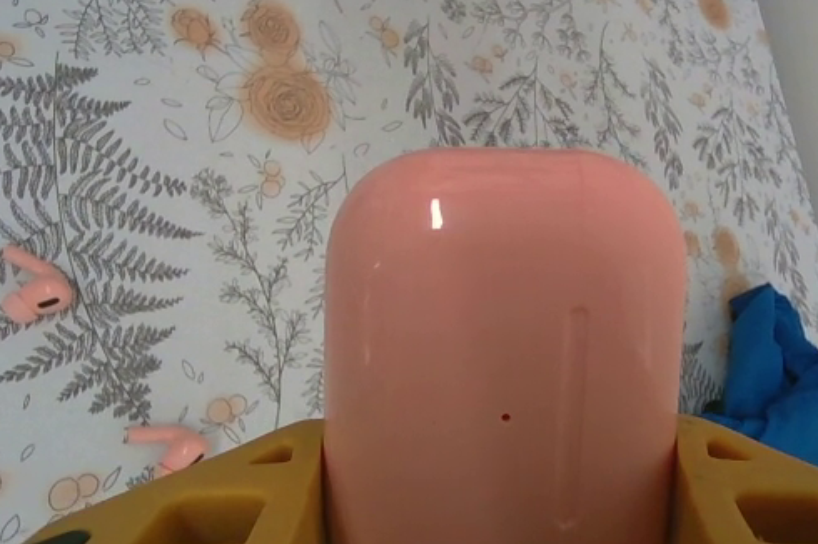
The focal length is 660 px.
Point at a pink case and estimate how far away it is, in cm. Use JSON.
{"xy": [504, 286], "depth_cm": 7.3}
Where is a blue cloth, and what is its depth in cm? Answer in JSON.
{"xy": [780, 377], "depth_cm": 41.3}
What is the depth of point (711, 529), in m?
0.065
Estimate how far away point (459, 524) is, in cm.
7.7
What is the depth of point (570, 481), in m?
0.076
